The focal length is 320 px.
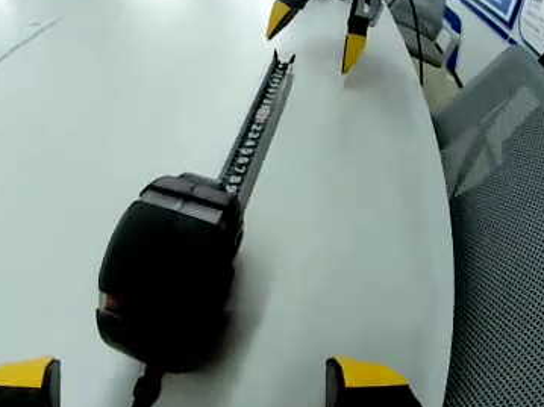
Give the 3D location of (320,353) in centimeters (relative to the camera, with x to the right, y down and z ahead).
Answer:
(3.2, 8.7, 17.5)

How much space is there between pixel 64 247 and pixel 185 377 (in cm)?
11.4

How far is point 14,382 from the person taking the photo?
0.062m

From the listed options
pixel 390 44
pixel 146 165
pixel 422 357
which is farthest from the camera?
pixel 390 44

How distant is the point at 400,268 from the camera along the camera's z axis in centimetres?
22.2

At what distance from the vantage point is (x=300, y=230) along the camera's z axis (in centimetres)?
22.2

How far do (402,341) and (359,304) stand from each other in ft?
0.135

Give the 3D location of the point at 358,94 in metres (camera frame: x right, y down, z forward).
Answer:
(0.105, -0.125, 0.351)

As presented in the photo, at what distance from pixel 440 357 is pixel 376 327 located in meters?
0.061

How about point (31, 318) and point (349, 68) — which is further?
point (349, 68)

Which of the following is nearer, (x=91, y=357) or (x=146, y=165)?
(x=91, y=357)

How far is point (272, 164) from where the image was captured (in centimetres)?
25.4

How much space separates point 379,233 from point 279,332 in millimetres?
110

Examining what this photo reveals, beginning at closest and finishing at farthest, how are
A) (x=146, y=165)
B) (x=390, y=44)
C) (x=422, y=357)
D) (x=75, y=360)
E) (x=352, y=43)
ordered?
(x=75, y=360) → (x=422, y=357) → (x=146, y=165) → (x=352, y=43) → (x=390, y=44)

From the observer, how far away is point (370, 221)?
0.790 ft

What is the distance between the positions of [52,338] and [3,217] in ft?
0.346

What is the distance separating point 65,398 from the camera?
0.122 m

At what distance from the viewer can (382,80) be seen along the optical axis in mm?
390

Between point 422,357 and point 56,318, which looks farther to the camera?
point 422,357

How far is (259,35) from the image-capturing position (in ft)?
1.334

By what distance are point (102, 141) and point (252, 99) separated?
0.148 meters

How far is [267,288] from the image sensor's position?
0.192m

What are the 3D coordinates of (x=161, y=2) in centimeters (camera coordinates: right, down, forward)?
(-17.4, -35.8, 45.8)
